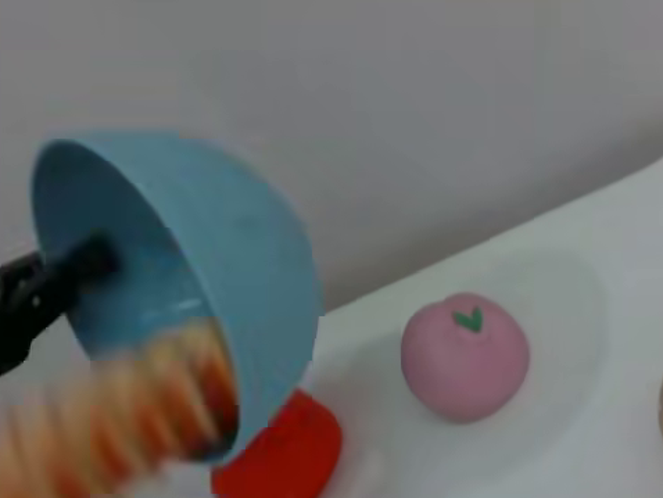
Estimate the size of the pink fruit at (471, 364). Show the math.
True size: about 6.9 cm
Edges: (418, 311), (507, 400)
Size in the image = sqrt((507 - 418)^2 + (400 - 311)^2) = 126 px
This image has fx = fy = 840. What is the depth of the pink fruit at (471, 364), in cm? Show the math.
Distance = focal length * true size / size in the image = 840 * 6.9 / 126 = 46.0 cm
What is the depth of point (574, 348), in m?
0.42
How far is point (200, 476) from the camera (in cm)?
61.6
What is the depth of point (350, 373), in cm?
55.7
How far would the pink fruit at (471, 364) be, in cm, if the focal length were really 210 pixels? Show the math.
Distance = focal length * true size / size in the image = 210 * 6.9 / 126 = 11.5 cm
